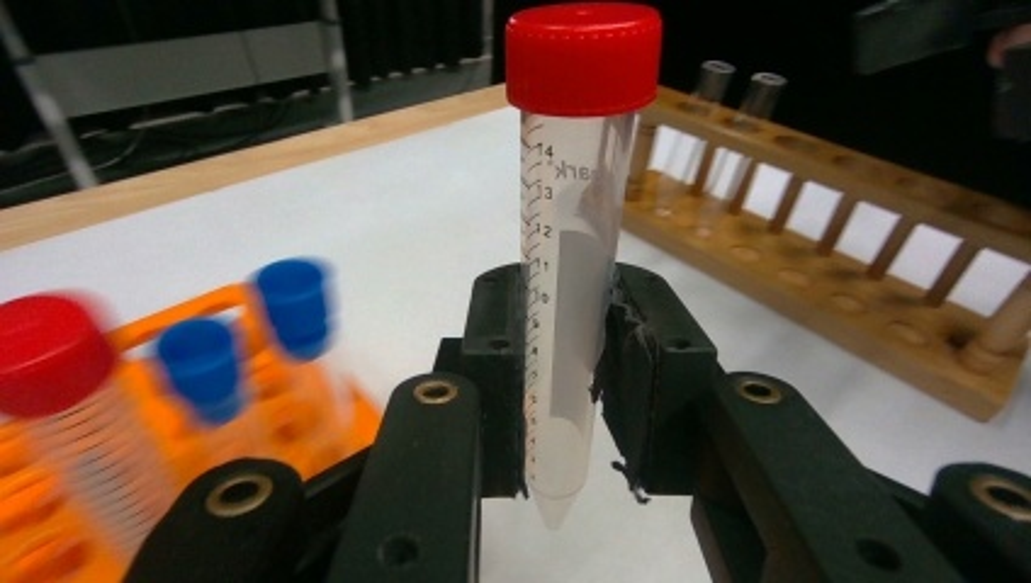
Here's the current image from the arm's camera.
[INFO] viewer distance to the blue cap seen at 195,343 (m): 0.104
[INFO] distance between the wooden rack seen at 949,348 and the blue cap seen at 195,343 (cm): 32.4
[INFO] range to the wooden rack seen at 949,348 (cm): 26.3
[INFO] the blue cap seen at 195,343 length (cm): 2.3
